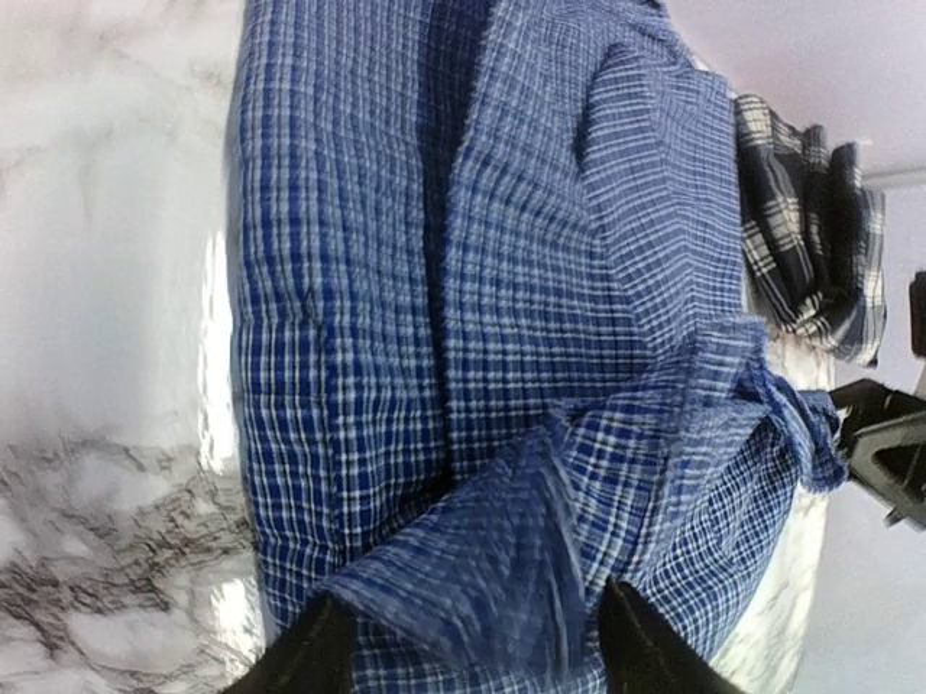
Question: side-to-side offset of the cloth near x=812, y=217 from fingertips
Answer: 28.9 cm to the right.

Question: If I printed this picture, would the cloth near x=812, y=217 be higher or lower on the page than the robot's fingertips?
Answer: Higher.

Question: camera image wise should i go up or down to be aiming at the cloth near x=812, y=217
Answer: Up.

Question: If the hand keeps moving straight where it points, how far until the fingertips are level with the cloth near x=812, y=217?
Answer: Around 29.4 cm.

